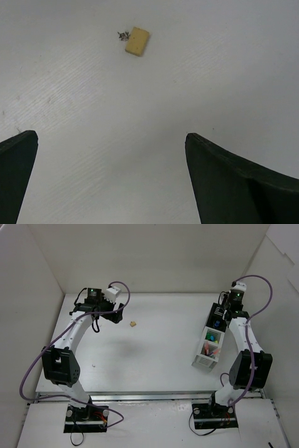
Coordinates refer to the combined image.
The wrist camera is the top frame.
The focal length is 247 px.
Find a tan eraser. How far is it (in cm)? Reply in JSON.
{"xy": [138, 41], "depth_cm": 31.8}
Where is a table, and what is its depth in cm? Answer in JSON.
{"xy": [221, 10], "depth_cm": 32.6}
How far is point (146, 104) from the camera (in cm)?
33.1
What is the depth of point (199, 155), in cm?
12.4
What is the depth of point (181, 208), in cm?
33.2
